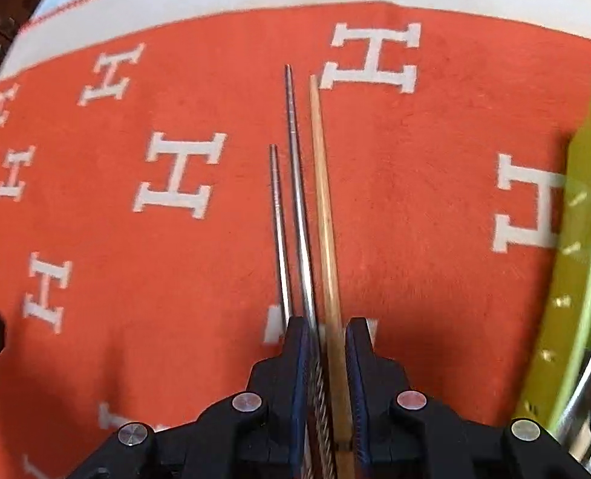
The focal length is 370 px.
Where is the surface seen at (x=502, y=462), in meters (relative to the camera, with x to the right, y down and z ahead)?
(0.042, 0.046, 0.057)

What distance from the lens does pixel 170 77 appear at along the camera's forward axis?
19.9 centimetres

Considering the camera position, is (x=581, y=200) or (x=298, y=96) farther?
(x=298, y=96)

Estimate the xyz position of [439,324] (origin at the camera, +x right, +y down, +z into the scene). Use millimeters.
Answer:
(57, 34, 137)

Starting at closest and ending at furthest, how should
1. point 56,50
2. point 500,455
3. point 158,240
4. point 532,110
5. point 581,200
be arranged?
point 500,455, point 581,200, point 532,110, point 158,240, point 56,50

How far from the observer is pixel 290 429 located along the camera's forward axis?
7.2cm

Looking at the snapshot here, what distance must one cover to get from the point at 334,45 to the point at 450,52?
59 millimetres

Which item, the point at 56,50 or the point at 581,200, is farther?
the point at 56,50

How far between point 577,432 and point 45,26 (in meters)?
0.516

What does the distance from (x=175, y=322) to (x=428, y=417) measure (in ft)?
0.425

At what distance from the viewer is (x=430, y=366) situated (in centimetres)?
13.5

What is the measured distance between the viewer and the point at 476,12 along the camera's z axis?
6.16 inches

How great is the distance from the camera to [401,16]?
0.167 metres

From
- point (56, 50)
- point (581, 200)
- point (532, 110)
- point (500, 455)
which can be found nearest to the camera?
point (500, 455)

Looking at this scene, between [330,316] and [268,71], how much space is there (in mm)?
127

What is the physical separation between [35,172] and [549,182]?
1.040 feet

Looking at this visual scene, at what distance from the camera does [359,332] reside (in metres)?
0.108

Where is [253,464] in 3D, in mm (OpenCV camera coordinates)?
(-9, 45, 65)

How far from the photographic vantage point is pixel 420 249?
144 mm

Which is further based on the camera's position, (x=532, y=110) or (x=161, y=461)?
(x=532, y=110)

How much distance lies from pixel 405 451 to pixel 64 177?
24.2 cm

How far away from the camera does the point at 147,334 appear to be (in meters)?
0.170

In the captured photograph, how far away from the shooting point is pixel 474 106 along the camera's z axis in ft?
0.487
